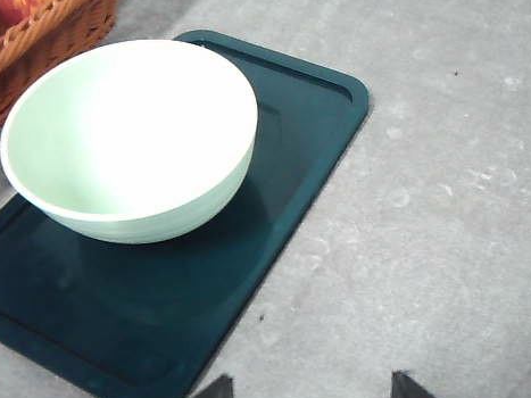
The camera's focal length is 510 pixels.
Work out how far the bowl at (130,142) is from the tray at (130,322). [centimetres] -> 11.5 cm
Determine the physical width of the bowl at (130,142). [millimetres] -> 123 mm
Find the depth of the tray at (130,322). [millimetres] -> 277 mm
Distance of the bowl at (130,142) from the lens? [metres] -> 0.318 m
